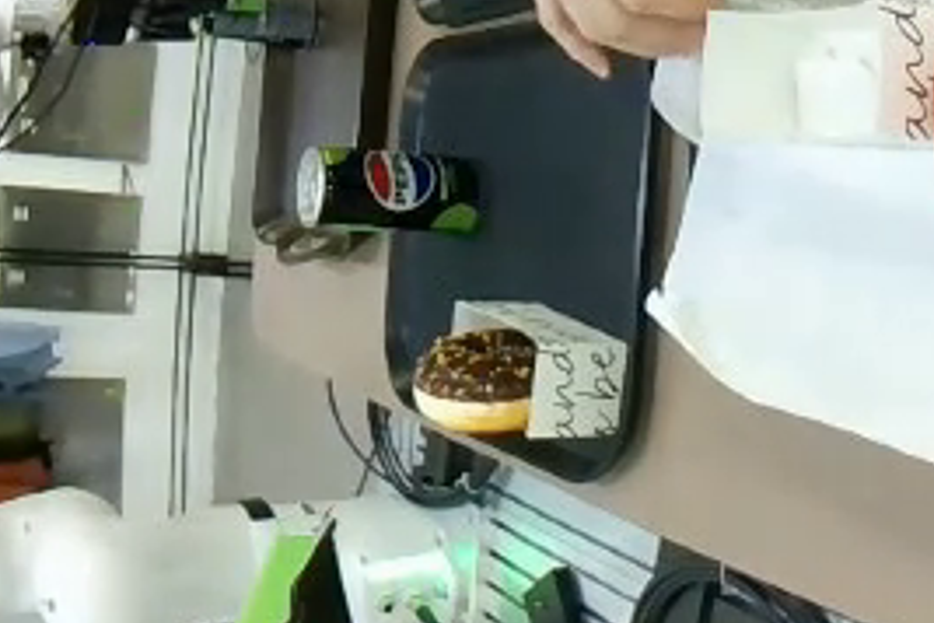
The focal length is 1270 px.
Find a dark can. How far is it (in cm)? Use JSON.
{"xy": [348, 183], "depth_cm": 77.9}
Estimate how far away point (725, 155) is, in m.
0.580
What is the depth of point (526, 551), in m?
1.048
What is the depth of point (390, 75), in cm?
99.2
